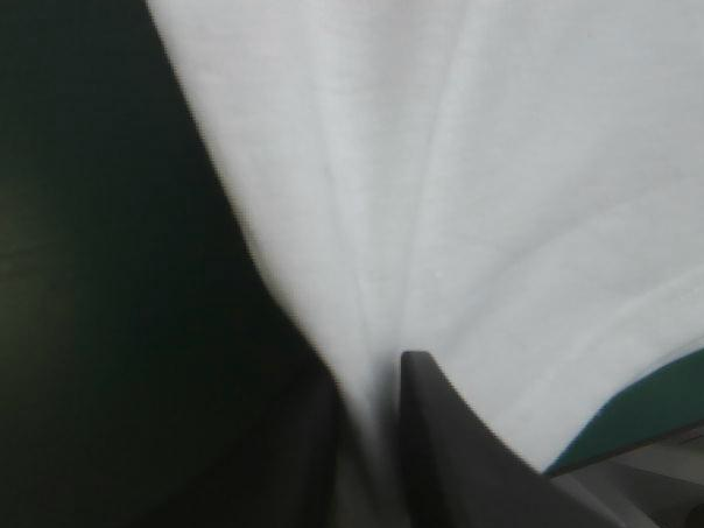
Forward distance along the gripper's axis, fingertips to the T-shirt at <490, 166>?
5.2 cm
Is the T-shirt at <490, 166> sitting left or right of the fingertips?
right
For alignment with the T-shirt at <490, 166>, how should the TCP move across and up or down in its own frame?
right 3.2 cm; up 3.6 cm
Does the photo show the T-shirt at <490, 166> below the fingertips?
no
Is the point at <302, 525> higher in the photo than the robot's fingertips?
no
